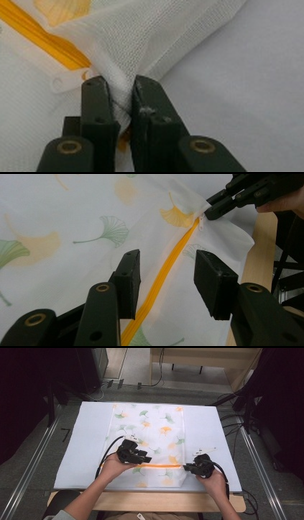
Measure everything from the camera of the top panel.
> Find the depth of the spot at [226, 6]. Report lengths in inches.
Its depth is about 4.7 in.
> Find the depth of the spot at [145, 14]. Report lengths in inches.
Its depth is about 4.2 in.
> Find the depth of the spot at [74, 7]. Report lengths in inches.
Its depth is about 5.0 in.
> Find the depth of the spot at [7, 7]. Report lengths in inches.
Its depth is about 5.5 in.
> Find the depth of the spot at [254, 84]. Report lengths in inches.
Its depth is about 5.0 in.
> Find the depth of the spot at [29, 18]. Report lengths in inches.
Its depth is about 5.4 in.
